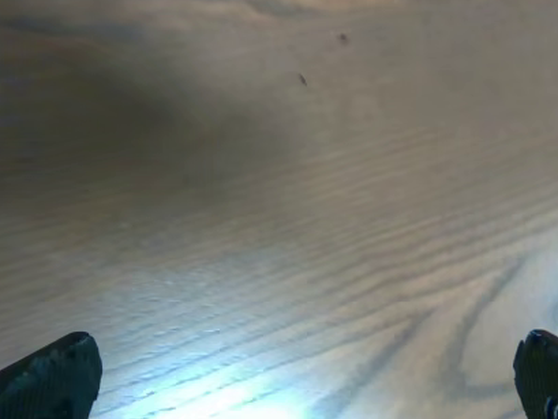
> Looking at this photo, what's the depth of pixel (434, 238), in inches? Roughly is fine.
10 in
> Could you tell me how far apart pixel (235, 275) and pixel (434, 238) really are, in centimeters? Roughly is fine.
12 cm
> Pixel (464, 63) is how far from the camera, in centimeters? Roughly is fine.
28 cm
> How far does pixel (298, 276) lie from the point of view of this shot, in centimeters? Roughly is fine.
23 cm
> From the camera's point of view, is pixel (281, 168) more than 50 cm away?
nope
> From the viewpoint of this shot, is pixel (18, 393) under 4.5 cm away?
nope
